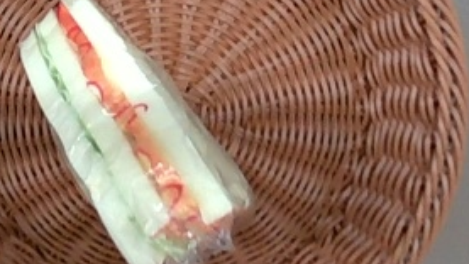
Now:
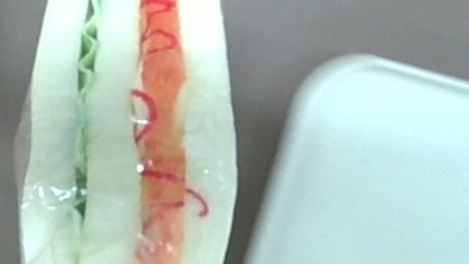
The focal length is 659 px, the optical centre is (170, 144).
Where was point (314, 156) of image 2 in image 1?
out of view
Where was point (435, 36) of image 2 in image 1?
out of view
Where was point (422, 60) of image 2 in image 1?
out of view
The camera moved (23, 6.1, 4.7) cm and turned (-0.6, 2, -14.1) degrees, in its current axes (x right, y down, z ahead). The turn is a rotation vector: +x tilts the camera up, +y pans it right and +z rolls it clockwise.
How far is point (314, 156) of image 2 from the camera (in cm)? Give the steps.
Same point in image 1: out of view, so can't triangulate
Depth ≈ 34.4 cm
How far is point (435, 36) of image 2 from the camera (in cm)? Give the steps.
Same point in image 1: out of view, so can't triangulate
Depth ≈ 33.0 cm
